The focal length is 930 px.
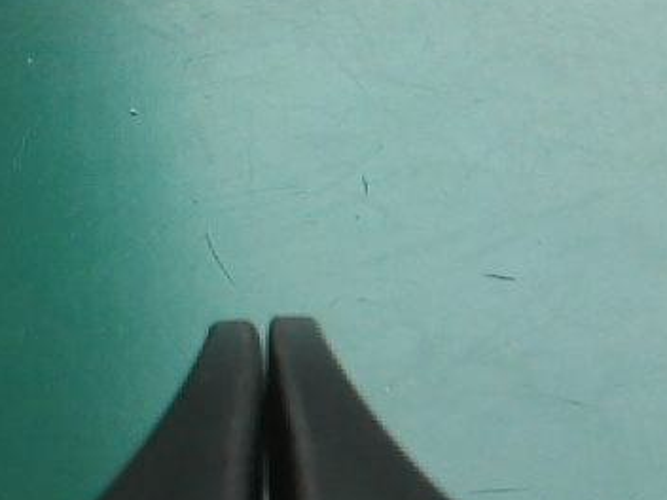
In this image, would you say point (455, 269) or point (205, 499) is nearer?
point (205, 499)

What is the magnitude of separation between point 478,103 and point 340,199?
0.06 metres

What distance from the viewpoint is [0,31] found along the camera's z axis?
0.31 meters

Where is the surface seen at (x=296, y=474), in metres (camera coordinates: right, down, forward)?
(-0.003, 0.019, 0.085)

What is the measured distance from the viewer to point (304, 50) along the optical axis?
325 mm

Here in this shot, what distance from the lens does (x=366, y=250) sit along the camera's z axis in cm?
29.0

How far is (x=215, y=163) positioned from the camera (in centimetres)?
29.9

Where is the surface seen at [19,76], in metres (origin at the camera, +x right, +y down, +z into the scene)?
(-0.106, -0.058, 0.306)

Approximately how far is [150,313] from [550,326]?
117 millimetres

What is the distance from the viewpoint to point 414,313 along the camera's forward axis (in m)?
0.28

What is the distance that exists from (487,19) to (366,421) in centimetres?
27.3

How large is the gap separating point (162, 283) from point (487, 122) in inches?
4.84

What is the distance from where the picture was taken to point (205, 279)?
0.28 meters

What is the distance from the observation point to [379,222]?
11.61 inches

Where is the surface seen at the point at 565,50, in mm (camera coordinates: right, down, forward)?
(83, -72, 338)

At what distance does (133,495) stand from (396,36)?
274 millimetres

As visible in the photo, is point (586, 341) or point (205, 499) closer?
point (205, 499)

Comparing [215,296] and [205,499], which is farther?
[215,296]

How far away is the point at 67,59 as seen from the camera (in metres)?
0.31

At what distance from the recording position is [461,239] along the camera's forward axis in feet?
0.97

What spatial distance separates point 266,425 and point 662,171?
247 millimetres
